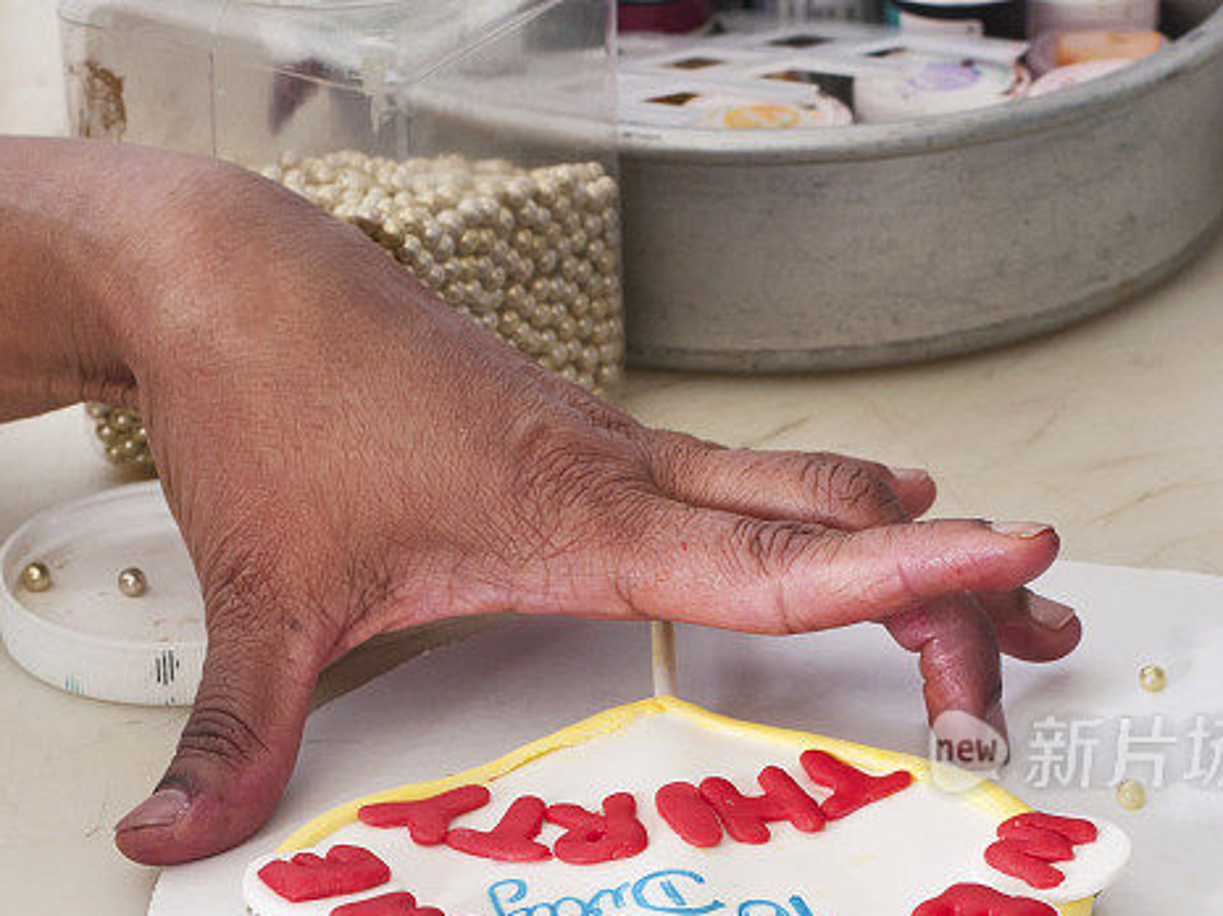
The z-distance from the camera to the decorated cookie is 58.4 centimetres.
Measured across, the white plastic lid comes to 5.1 centimetres.
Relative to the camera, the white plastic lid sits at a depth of 73.1 centimetres.
